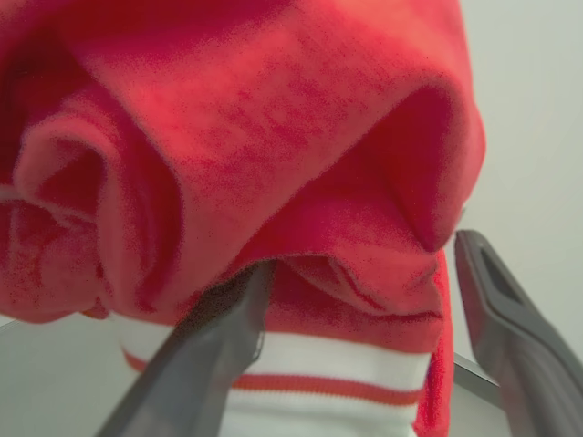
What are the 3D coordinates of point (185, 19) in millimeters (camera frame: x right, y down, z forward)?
(-16, -31, 71)

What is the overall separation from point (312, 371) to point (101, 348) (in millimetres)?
810

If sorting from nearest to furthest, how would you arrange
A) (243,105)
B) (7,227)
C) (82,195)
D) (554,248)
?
(243,105) < (82,195) < (7,227) < (554,248)

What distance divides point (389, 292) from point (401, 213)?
0.02 meters

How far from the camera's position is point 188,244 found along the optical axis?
0.08m

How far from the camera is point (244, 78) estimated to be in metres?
0.07

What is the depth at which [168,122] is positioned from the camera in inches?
2.73

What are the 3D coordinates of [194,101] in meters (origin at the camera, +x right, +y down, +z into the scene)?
(-0.014, -0.018, 0.069)

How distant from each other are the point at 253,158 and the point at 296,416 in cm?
6.7

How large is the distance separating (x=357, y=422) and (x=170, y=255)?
0.06 meters

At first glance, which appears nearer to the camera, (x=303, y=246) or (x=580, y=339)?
(x=303, y=246)

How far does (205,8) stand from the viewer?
6.9cm

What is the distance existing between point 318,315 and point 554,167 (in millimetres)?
578

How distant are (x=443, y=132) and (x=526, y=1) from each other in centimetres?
58.0

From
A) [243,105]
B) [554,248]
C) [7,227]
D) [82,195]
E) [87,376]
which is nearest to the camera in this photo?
[243,105]

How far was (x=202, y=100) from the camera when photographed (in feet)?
0.23

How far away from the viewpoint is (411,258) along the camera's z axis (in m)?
0.09

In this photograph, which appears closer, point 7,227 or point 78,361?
point 7,227

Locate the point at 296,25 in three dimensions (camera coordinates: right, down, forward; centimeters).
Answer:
(0.1, -2.8, 6.5)

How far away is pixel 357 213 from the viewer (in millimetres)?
87

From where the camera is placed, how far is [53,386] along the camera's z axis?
0.75m

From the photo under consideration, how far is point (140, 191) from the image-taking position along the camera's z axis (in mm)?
80

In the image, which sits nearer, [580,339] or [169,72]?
[169,72]
